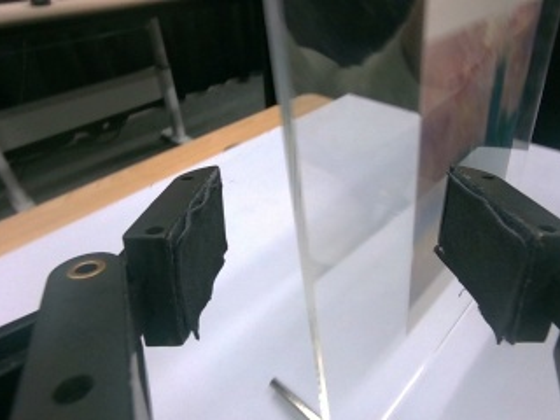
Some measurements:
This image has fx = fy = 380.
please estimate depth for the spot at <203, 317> Along the camera's viewing axis, the spot at <203, 317> is 31.3 centimeters out.
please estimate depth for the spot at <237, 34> Along the camera's viewing axis, the spot at <237, 34> is 250.7 centimeters out.
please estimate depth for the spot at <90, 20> Along the camera's viewing axis, the spot at <90, 20> is 110.5 centimeters out.
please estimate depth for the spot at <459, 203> Along the camera's viewing axis, the spot at <459, 203> is 9.7 centimeters out.
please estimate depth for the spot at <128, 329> Along the camera's viewing axis, the spot at <128, 329> is 6.0 centimeters out.
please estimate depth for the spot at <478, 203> Along the camera's viewing axis, the spot at <478, 203> is 8.8 centimeters out.
